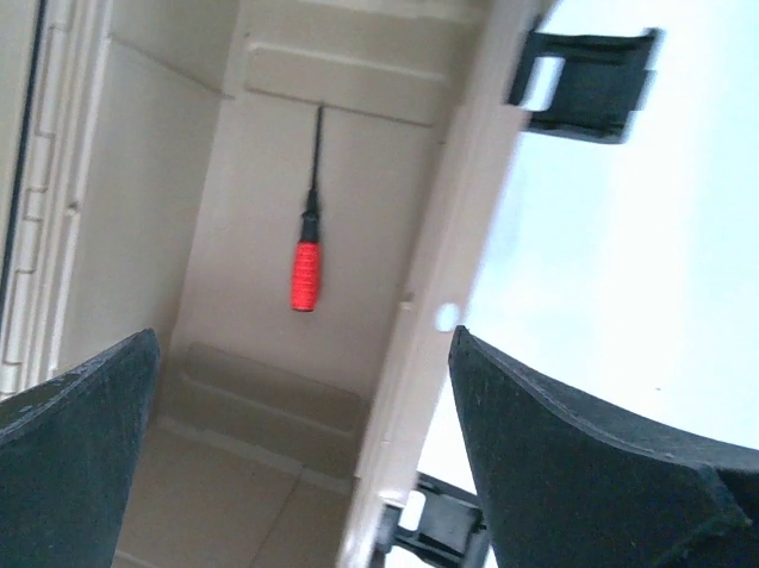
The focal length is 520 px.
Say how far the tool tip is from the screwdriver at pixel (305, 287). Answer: 28.2 cm.
